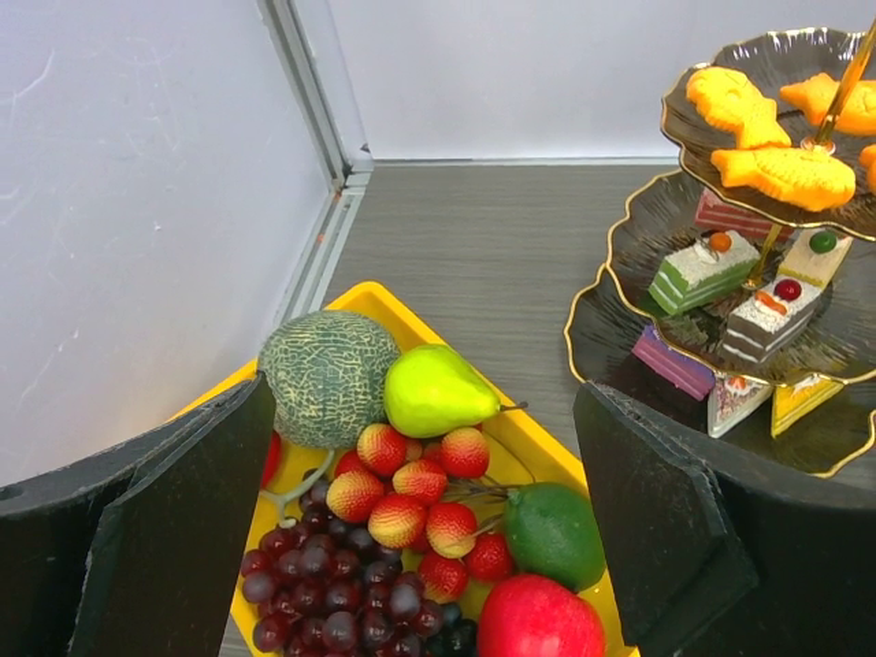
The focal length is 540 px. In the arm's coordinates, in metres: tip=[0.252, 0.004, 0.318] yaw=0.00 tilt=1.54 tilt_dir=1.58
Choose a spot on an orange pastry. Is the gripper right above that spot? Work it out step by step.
Orange pastry: at (726, 96)
Spot straight below the gripper: (489, 592)
Error right in the picture ≈ 0.155 m
Error up in the picture ≈ 0.198 m
Picture right, in the arm's axes = (cos(yaw), sin(yaw)) = (cos(0.00), sin(0.00)) = (1.000, 0.000)
Picture up, in the arm's axes = (-sin(yaw), cos(yaw)) = (0.000, 1.000)
Move = error right × picture right + error up × picture up = 0.155 × (1.000, 0.000) + 0.198 × (0.000, 1.000) = (0.155, 0.198) m
New position = tip + move = (0.252, 0.004) + (0.155, 0.198) = (0.407, 0.202) m
Distance to move = √(0.155² + 0.198²) = 0.251 m
Lined up (within 0.02 m)? 0.251 ≥ 0.02, so no
